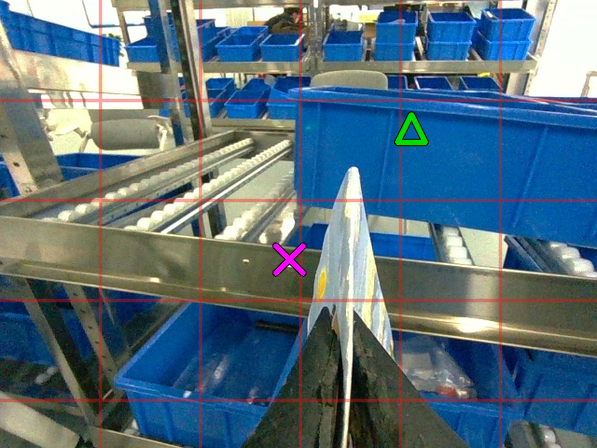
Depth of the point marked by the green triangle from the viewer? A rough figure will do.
0.51 m
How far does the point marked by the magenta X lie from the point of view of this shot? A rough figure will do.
0.47 m
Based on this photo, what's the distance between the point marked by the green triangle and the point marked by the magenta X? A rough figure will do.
0.24 m
